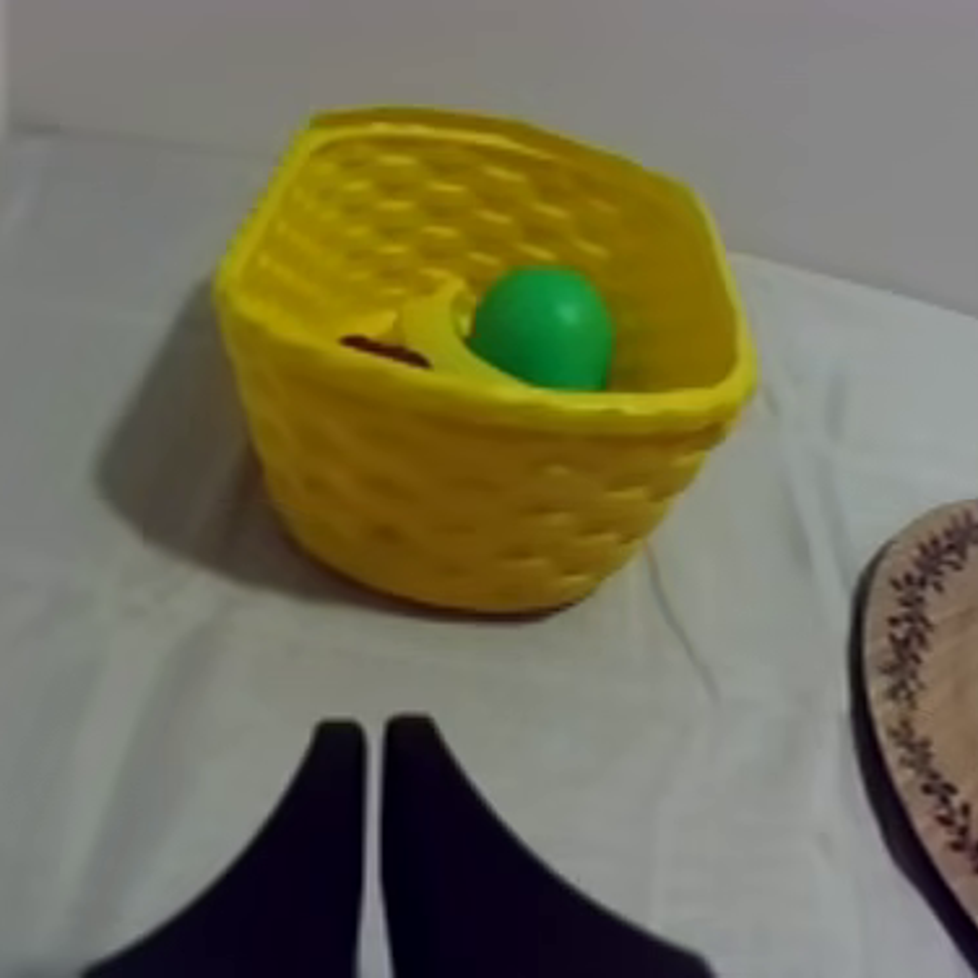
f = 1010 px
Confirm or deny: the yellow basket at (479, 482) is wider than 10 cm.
yes

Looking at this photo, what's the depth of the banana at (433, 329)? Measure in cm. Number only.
45.8

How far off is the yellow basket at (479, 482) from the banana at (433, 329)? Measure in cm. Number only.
15.4

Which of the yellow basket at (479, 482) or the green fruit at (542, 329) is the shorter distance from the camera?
yellow basket

